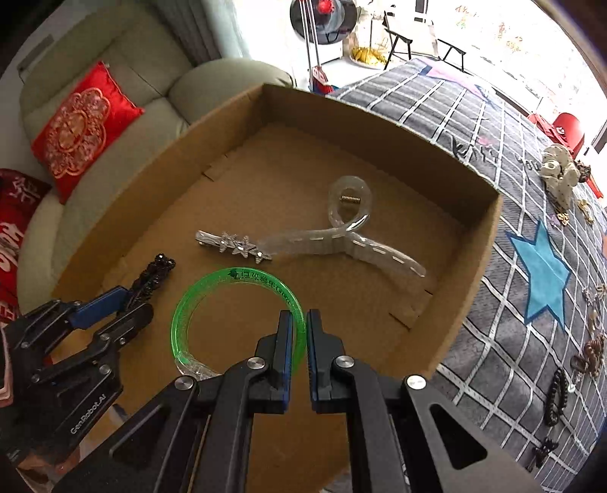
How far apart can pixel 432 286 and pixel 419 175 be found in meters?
0.09

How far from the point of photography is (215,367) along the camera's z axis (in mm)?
140

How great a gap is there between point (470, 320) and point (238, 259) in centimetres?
17.9

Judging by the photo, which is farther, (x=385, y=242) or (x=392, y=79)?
(x=392, y=79)

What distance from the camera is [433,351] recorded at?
89 mm

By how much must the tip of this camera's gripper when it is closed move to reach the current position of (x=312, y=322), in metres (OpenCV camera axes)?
(0.006, -0.007, -0.024)

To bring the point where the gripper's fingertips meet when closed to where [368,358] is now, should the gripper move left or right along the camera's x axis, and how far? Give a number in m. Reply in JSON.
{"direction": "right", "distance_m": 0.044}

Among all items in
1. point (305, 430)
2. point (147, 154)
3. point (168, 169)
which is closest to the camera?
point (305, 430)

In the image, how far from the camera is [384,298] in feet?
0.48

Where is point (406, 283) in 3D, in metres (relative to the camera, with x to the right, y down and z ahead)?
(0.074, 0.017, 0.146)

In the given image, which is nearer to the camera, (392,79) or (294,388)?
(294,388)

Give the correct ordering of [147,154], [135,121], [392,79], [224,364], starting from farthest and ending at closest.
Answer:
[135,121], [147,154], [392,79], [224,364]

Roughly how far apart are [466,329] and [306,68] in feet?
4.88

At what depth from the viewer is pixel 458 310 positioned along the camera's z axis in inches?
3.57

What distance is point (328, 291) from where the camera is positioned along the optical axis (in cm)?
15.2

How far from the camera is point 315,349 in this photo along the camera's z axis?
3.29 inches

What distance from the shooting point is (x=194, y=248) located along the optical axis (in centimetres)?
17.7

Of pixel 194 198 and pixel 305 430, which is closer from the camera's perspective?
pixel 305 430

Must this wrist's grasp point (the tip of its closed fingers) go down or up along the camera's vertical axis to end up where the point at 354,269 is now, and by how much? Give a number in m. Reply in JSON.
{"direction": "up", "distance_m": 0.029}

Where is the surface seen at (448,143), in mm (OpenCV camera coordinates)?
(167, -127, 195)

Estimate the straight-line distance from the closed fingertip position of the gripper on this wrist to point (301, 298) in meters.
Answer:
0.03

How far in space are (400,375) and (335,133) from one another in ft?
0.64

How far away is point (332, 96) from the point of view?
243mm

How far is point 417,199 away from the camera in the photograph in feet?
0.56

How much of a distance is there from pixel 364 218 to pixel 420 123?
0.18m

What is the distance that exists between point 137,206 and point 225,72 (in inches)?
17.86

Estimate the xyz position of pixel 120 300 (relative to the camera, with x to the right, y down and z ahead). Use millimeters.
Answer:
(-147, 35, 151)
